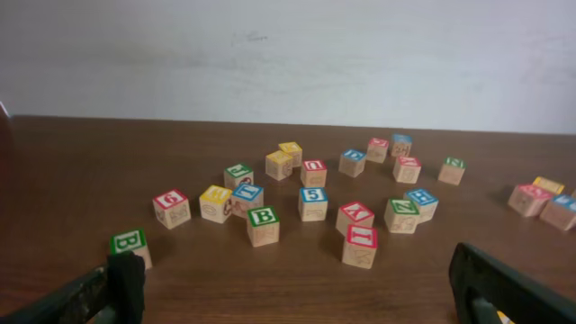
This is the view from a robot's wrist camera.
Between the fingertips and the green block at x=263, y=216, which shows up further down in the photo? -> the fingertips
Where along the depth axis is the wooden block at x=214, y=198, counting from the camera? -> roughly 13.7 inches
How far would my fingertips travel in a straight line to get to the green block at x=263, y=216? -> roughly 9.2 inches
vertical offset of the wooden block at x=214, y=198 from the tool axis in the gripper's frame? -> 4.7 inches down
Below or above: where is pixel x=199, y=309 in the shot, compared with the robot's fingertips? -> below
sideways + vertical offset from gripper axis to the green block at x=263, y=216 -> 1.1 inches left, 4.9 inches down
